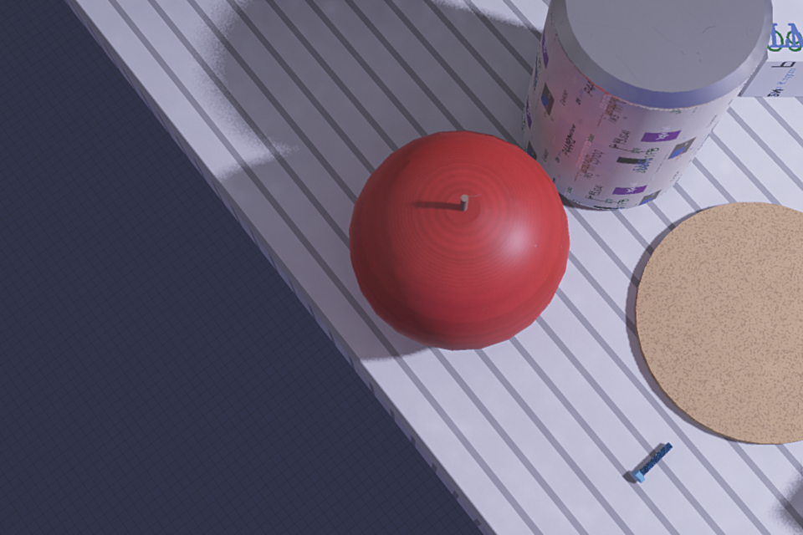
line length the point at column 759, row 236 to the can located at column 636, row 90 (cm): 13
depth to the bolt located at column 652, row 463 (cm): 42
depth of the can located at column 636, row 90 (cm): 34
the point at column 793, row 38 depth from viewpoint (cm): 43
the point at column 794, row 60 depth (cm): 43
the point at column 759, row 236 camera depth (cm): 44
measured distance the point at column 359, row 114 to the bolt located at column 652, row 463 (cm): 19
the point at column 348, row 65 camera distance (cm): 47
